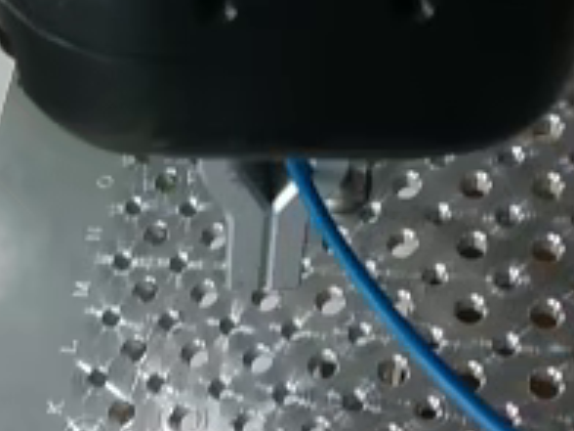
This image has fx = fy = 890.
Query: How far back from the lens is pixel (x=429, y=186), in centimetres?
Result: 28.2 centimetres
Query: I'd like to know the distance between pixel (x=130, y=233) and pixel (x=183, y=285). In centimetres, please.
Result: 2.8 centimetres
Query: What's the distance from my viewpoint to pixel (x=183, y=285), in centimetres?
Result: 28.6 centimetres
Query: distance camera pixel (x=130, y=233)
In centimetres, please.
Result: 29.7 centimetres
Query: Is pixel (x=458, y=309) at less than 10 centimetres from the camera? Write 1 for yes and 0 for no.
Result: 0
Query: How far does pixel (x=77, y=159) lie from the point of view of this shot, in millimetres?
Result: 314 millimetres
